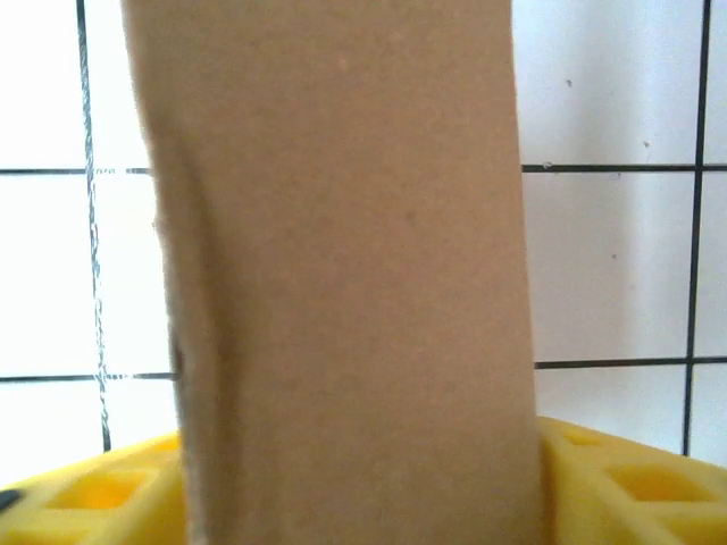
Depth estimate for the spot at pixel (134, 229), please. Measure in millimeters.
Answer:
About 215 mm.
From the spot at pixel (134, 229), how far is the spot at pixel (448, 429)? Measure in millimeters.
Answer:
I'd say 196 mm.
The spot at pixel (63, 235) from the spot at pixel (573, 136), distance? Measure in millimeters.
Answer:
Just about 253 mm.
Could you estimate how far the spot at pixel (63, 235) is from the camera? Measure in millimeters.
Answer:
The depth is 213 mm.
